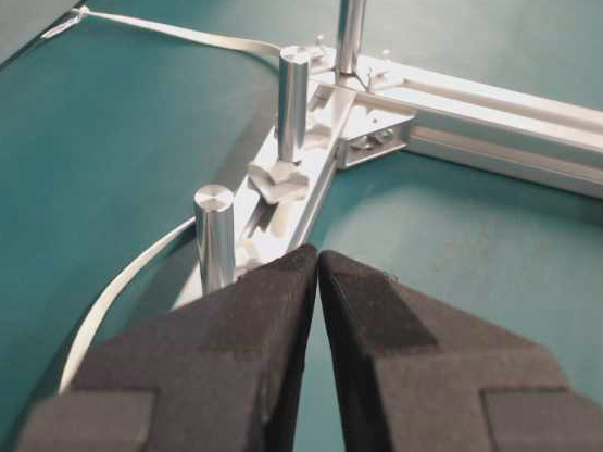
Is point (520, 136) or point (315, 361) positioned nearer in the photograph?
point (315, 361)

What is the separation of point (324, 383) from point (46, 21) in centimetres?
28.1

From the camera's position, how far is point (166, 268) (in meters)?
0.291

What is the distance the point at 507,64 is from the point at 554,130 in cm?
9.9

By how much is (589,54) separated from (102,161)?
296 millimetres

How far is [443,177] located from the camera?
1.115 ft

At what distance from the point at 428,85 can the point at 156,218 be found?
144 mm

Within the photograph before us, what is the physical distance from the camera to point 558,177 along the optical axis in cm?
33.2

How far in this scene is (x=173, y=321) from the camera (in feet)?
0.335

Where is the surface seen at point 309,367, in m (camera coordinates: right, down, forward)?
(0.003, 0.054, 0.263)

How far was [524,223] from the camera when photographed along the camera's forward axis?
322mm

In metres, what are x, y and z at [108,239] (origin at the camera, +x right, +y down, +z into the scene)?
(-0.084, 0.006, 0.299)

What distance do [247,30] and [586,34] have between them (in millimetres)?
215

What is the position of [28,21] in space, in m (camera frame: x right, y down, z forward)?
(-0.160, -0.120, 0.405)

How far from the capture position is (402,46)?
0.417m

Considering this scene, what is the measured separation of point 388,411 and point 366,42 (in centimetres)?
35.4

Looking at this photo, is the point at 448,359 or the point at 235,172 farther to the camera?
the point at 235,172

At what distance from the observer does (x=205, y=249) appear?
8.53 inches

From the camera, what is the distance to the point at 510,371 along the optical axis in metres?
0.087

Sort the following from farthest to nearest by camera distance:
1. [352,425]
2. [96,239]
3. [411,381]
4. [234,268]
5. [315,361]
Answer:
[96,239] > [315,361] > [234,268] > [352,425] > [411,381]

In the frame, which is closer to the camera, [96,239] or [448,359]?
[448,359]

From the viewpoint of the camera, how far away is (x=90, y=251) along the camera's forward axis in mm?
294

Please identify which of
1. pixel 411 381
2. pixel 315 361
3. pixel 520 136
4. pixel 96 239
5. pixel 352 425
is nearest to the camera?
pixel 411 381
